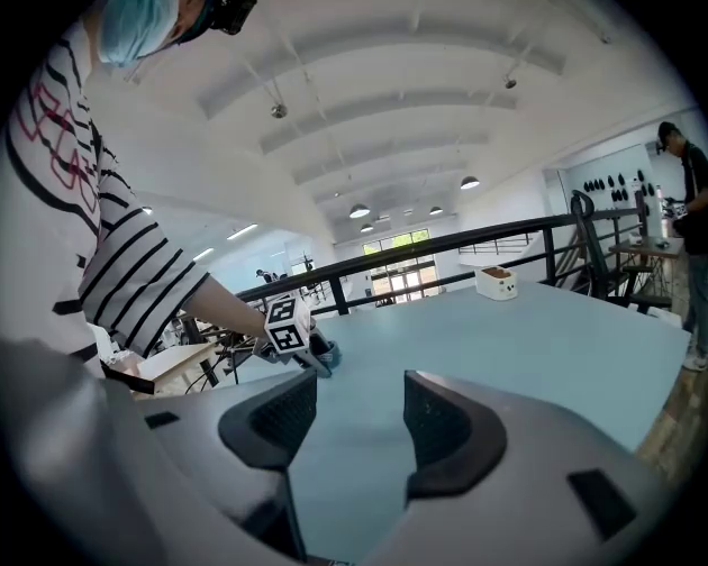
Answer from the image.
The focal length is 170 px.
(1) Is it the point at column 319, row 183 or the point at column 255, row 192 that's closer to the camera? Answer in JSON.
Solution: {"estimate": "point at column 255, row 192"}
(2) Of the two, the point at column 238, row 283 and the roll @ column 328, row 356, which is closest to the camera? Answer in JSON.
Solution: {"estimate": "roll @ column 328, row 356"}
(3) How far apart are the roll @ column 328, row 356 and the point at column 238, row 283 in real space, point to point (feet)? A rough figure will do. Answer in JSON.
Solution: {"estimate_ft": 18}
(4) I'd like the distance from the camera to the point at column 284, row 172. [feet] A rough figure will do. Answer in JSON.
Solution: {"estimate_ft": 12}
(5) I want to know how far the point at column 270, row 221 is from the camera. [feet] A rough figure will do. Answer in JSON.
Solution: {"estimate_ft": 10}
